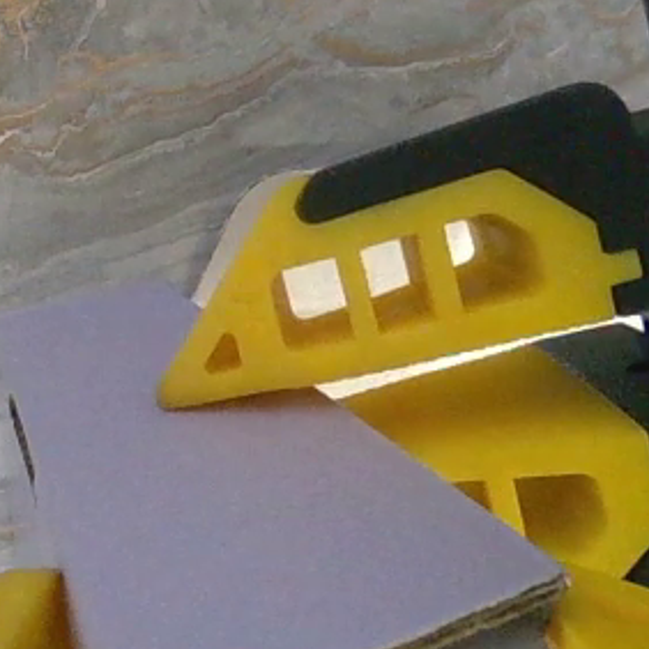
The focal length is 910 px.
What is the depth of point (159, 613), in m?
0.079
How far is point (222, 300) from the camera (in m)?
0.117
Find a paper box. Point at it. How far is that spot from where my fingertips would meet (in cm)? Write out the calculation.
Where the fingertips would meet: at (286, 619), depth: about 9.3 cm
Paper box: at (311, 629), depth: about 7.5 cm
Forward = object depth - fingertip depth = 7.5 - 9.3 = -1.8 cm
Right of the fingertips: about 0.2 cm
Down from the fingertips: about -0.6 cm
Straight-line distance = sqrt(forward^2 + right^2 + down^2) = sqrt((-1.8)^2 + 0.2^2 + (-0.6)^2) = 1.9 cm
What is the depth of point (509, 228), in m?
0.106
